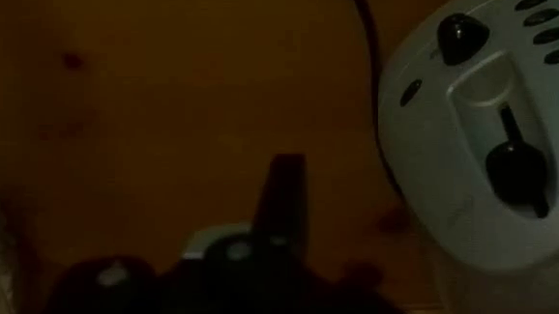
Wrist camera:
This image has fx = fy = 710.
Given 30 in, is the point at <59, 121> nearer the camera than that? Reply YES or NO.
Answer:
YES.
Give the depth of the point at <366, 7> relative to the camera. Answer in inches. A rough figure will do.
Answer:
Its depth is about 15 in.
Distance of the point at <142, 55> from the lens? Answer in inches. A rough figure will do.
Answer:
Close to 16 in.
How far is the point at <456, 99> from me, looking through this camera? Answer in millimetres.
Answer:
287 mm.
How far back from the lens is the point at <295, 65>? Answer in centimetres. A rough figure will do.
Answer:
It's 41 cm away.
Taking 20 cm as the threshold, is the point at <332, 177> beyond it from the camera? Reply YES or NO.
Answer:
YES.
